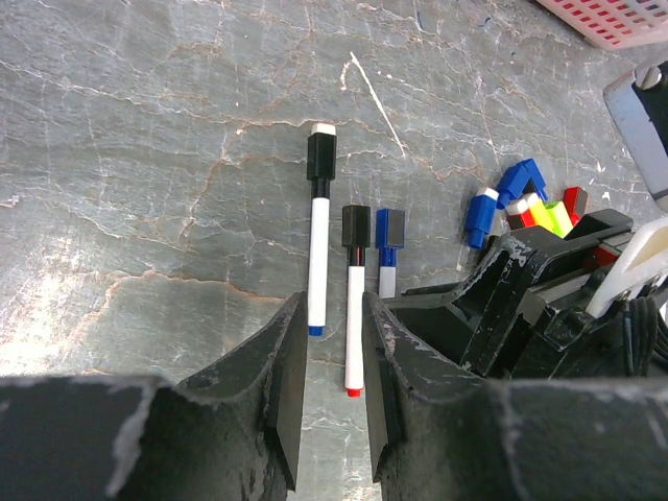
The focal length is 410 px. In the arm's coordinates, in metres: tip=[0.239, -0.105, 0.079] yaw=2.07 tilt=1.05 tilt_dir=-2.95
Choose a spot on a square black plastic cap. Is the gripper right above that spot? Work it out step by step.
Square black plastic cap: at (356, 235)
Going straight down, the gripper lands at: (273, 299)
Error right in the picture ≈ 0.042 m
Error up in the picture ≈ 0.034 m
Picture right, in the arm's axes = (cos(yaw), sin(yaw)) = (cos(2.07), sin(2.07)) = (-0.479, 0.878)
Picture up, in the arm's axes = (-sin(yaw), cos(yaw)) = (-0.878, -0.479)
Move = error right * picture right + error up * picture up = 0.042 * (-0.479, 0.878) + 0.034 * (-0.878, -0.479) = (-0.050, 0.021) m
Goal = tip + move = (0.239, -0.105) + (-0.050, 0.021) = (0.189, -0.084) m
Length of the move = sqrt((-0.050)^2 + 0.021^2) = 0.054 m
Lined up (within 0.02 m)? 0.054 >= 0.02, so no
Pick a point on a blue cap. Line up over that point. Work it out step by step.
Blue cap: at (390, 219)
Going straight down, the gripper lands at: (273, 299)
Error right in the picture ≈ 0.064 m
Error up in the picture ≈ 0.044 m
Picture right, in the arm's axes = (cos(yaw), sin(yaw)) = (cos(2.07), sin(2.07)) = (-0.479, 0.878)
Picture up, in the arm's axes = (-sin(yaw), cos(yaw)) = (-0.878, -0.479)
Move = error right * picture right + error up * picture up = 0.064 * (-0.479, 0.878) + 0.044 * (-0.878, -0.479) = (-0.069, 0.035) m
Goal = tip + move = (0.239, -0.105) + (-0.069, 0.035) = (0.170, -0.070) m
Length of the move = sqrt((-0.069)^2 + 0.035^2) = 0.077 m
Lined up before the move (within 0.02 m)? 0.077 >= 0.02, so no
